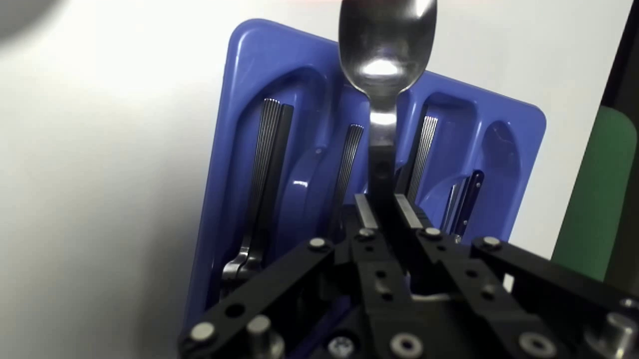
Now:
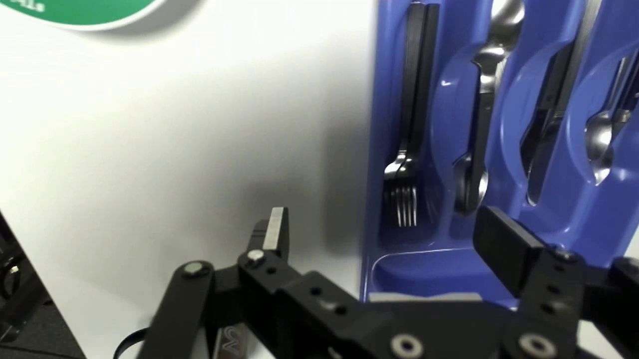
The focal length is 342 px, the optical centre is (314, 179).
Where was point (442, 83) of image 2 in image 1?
[292, 182]
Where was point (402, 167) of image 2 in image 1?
[243, 267]
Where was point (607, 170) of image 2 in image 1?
hidden
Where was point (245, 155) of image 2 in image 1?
[39, 230]
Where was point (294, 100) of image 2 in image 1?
[121, 173]
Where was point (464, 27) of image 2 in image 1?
[310, 131]
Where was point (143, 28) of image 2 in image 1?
out of view
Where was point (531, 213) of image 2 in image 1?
hidden
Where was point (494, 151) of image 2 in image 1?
hidden
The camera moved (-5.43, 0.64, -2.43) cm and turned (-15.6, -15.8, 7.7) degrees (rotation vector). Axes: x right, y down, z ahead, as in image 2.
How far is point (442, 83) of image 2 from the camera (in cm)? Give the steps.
Same point in image 1: (292, 182)
Lens distortion: small
With the camera's turn undone = (292, 182) rotated by (15.6, 15.8, -7.7) degrees = (383, 82)
Disparity in x = 383 - 442 = -59 px
Pixels from centre = 383 - 314 = 69 px
Depth = (focal length · move right - pixels from centre · move ahead) / disparity = (342 · (-5.43) - 69 · (-2.43)) / (-59) = (-1857.06 - (-167.67)) / (-59) = -1689.39 / (-59) = 28.6 cm
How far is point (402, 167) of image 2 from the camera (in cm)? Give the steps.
Same point in image 1: (243, 267)
Lens distortion: small
With the camera's turn undone = (243, 267) rotated by (15.6, 15.8, -7.7) degrees = (345, 173)
Disparity in x = 345 - 402 = -57 px
Pixels from centre = 345 - 314 = 31 px
Depth = (focal length · move right - pixels from centre · move ahead) / disparity = (342 · (-5.43) - 31 · (-2.43)) / (-57) = (-1857.06 - (-75.33)) / (-57) = -1781.73 / (-57) = 31.3 cm
